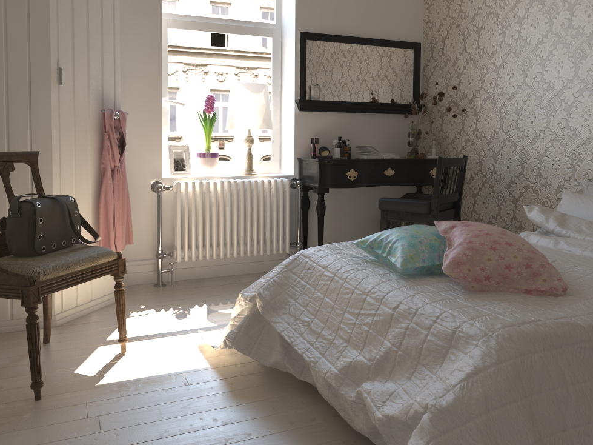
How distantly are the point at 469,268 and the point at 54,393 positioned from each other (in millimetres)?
1565

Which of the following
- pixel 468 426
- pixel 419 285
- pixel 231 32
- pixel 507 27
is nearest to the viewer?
pixel 468 426

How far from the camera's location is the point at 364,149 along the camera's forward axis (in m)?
3.94

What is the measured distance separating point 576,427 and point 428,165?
279cm

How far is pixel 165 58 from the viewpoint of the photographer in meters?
3.64

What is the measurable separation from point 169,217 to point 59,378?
1.54 meters

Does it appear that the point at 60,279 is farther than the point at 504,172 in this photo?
No

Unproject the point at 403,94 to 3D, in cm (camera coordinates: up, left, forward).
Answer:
(102, -85, 417)

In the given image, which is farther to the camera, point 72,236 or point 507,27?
point 507,27

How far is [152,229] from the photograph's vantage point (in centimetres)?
355

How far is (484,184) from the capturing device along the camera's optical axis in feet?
12.1

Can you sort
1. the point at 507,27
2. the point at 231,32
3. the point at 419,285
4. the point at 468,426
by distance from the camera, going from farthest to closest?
the point at 231,32
the point at 507,27
the point at 419,285
the point at 468,426

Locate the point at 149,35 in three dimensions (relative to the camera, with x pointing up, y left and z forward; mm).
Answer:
(1206, 950, 3351)

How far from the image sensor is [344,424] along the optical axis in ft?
6.13

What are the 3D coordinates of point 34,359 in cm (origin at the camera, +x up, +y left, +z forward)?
(-49, 95, 198)

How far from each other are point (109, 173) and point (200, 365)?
1245mm

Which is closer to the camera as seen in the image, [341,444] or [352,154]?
[341,444]

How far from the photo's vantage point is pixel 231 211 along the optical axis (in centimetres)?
366

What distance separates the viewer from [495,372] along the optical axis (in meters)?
1.19

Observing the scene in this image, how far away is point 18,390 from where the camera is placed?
2082 mm

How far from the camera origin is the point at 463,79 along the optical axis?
12.5 feet

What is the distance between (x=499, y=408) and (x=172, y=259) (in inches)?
109

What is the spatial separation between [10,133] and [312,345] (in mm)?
1810
